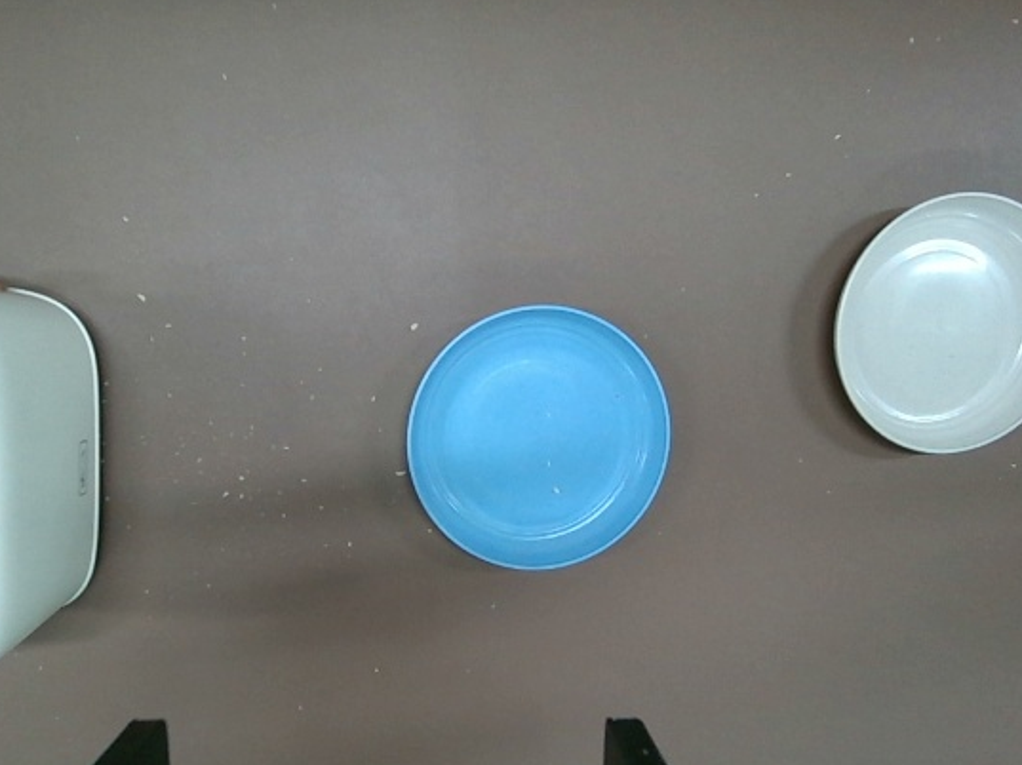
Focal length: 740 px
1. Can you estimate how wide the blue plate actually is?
approx. 19.8 centimeters
